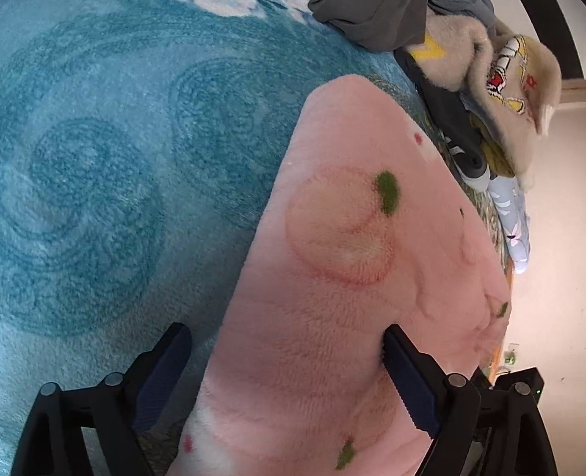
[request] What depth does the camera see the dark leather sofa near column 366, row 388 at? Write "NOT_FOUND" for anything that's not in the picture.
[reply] NOT_FOUND
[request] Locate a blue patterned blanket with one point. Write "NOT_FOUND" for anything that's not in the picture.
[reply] column 67, row 167
